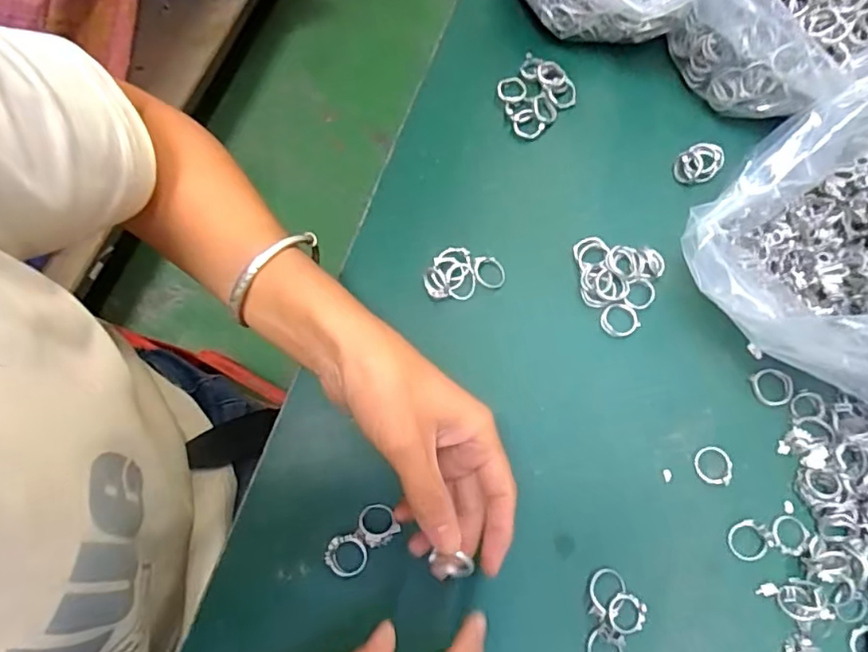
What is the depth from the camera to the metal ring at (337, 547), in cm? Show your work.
Edge pixels: (347, 533), (347, 578)
Real size across the line of sight ≈ 2.5 cm
Size in the image = 578 − 533 = 45 px
Focal length ≈ 580 px
Depth = focal length × real size / size in the image = 580 × 2.5 / 45 = 32.2 cm
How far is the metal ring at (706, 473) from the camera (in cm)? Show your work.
Edge pixels: (693, 465), (733, 465)
Real size across the line of sight ≈ 2.3 cm
Size in the image = 733 − 693 = 40 px
Depth = focal length × real size / size in the image = 580 × 2.3 / 40 = 33.4 cm
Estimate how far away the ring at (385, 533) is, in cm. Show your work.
Edge pixels: (359, 534), (392, 509)
Real size across the line of sight ≈ 2.3 cm
Size in the image = √((392 − 359)² + (534 − 509)²) = 41 px
Depth = focal length × real size / size in the image = 580 × 2.3 / 41 = 32.5 cm
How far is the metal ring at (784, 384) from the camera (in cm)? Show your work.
Edge pixels: (751, 386), (794, 387)
Real size across the line of sight ≈ 2.6 cm
Size in the image = √((794 − 751)² + (387 − 386)²) = 43 px
Depth = focal length × real size / size in the image = 580 × 2.6 / 43 = 35.1 cm
